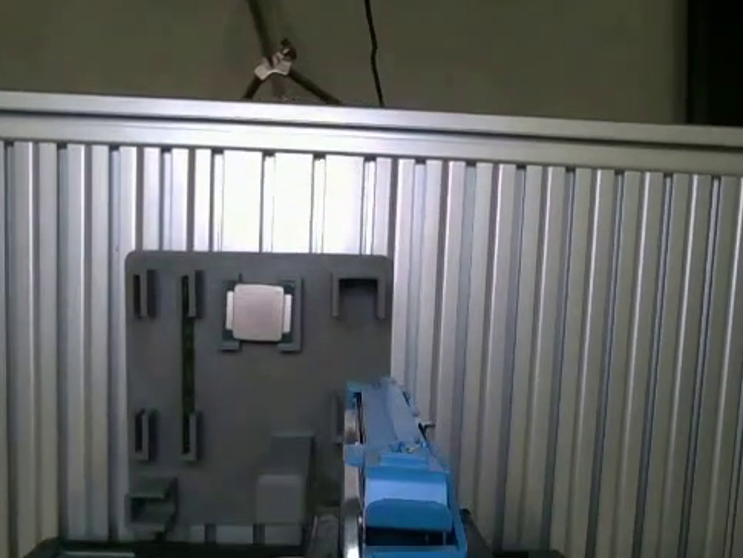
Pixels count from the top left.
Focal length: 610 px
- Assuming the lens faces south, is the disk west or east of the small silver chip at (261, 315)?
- West
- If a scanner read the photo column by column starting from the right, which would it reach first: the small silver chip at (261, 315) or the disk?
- The disk
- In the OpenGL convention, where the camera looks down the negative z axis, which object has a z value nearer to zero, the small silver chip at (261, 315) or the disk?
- The disk
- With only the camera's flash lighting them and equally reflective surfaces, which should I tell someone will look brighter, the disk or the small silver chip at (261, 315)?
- The disk
